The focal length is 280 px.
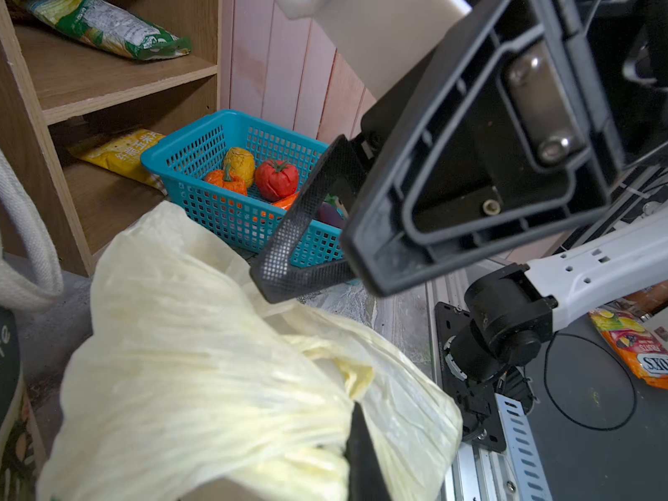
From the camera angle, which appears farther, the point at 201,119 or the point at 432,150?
the point at 201,119

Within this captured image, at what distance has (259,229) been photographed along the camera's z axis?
0.391 meters

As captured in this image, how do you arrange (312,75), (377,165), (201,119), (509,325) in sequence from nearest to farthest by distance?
(377,165) → (509,325) → (201,119) → (312,75)

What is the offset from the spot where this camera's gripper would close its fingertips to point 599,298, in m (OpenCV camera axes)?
(0.267, -0.008, 0.182)

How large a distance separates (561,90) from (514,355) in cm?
30.0

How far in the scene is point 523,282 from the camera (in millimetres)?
303

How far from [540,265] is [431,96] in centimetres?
31.8

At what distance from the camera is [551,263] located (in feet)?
0.984

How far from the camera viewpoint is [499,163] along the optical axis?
0.082 meters

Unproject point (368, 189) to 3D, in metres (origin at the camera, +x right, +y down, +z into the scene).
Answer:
(0.007, -0.012, 0.060)

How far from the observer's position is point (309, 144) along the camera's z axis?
541 mm

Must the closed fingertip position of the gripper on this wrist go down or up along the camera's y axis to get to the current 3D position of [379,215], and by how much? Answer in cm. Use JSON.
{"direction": "up", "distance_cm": 6.0}

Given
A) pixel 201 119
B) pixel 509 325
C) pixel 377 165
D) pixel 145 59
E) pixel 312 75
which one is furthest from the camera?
pixel 312 75

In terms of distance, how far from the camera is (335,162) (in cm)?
13.1

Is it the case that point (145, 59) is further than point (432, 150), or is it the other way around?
point (145, 59)

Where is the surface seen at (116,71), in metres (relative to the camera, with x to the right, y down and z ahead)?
(-0.251, -0.194, 0.339)

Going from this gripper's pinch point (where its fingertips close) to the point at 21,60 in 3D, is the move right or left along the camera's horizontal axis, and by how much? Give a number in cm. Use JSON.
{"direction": "left", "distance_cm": 22.6}

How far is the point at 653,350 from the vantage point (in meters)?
0.496

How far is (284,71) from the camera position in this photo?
1.749ft

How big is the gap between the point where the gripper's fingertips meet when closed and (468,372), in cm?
32.7

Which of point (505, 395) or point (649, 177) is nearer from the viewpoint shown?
point (505, 395)

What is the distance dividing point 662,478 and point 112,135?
0.916 m

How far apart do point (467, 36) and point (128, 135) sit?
0.562 metres

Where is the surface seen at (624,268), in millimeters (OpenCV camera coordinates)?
(284, 16, 265)

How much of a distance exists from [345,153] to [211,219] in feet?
1.039

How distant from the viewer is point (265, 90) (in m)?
0.557

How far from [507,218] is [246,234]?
372 mm
